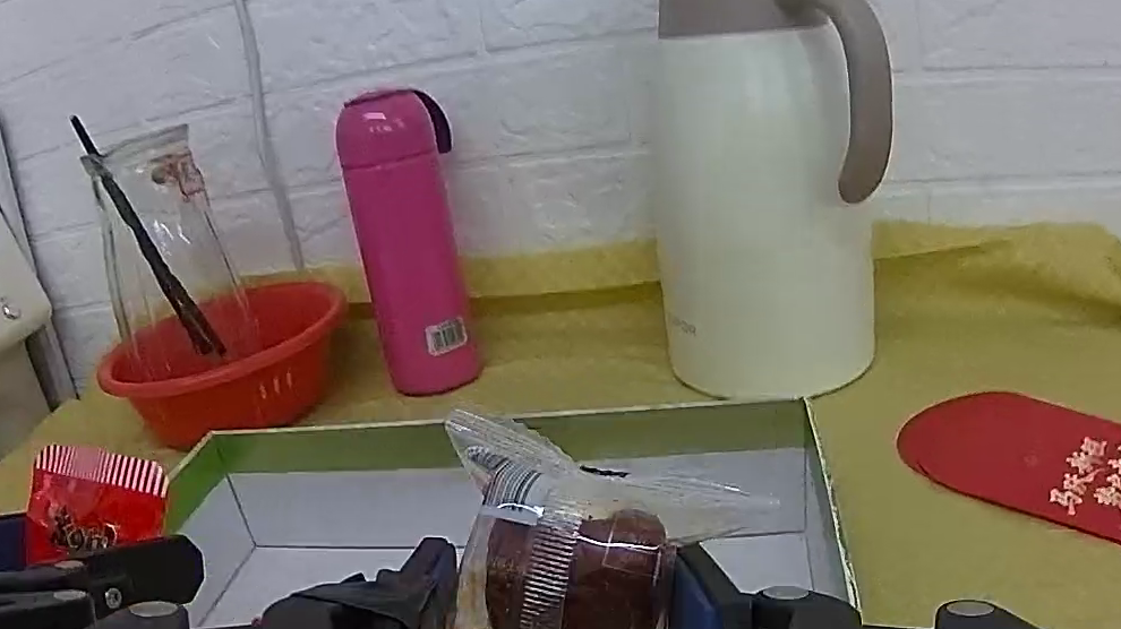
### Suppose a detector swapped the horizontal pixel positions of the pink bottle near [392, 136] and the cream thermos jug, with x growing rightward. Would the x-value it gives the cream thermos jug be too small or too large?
Too small.

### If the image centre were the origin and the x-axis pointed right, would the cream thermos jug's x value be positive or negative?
Positive.

